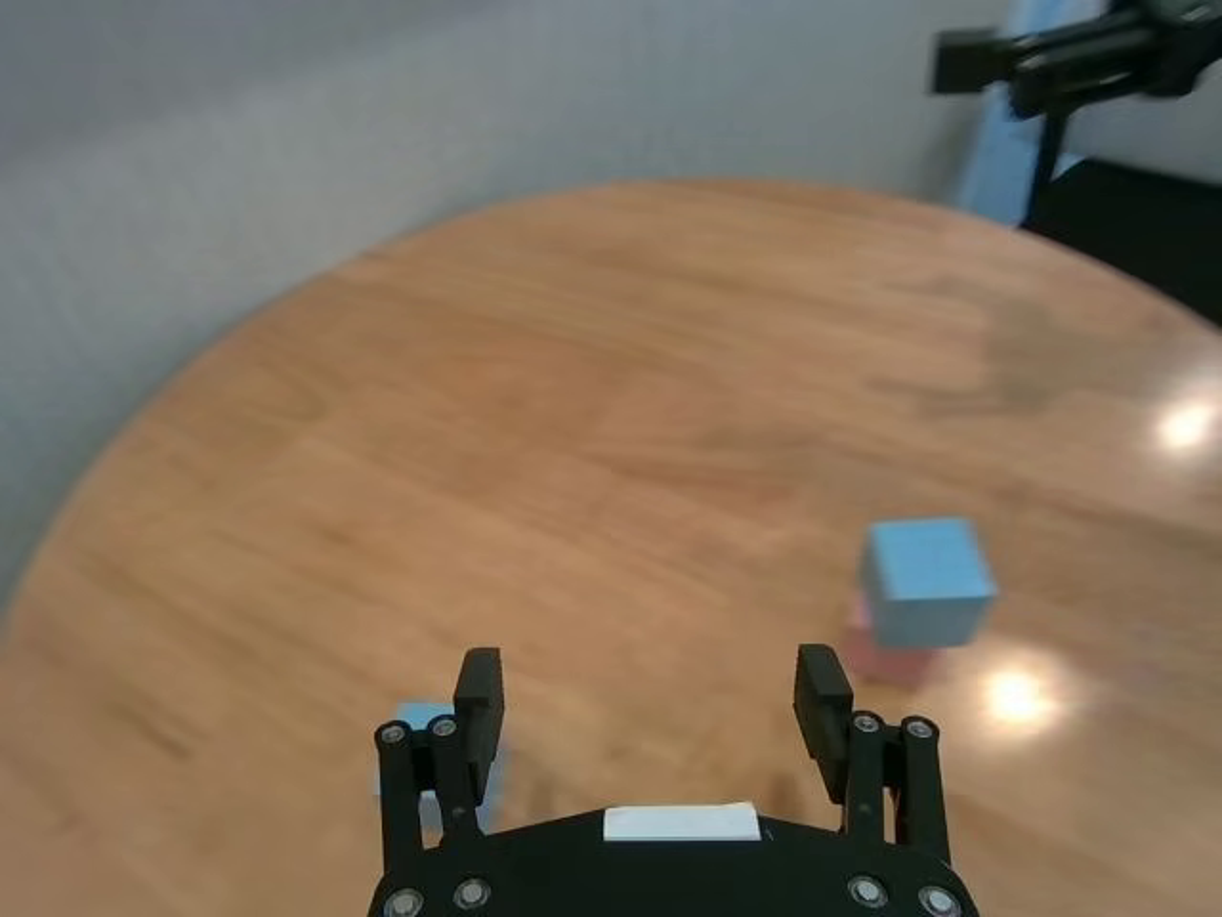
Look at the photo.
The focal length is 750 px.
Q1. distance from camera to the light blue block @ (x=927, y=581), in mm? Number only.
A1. 226

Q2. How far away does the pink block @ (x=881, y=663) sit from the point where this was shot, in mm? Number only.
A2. 259

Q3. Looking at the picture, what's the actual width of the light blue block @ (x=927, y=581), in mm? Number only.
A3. 39

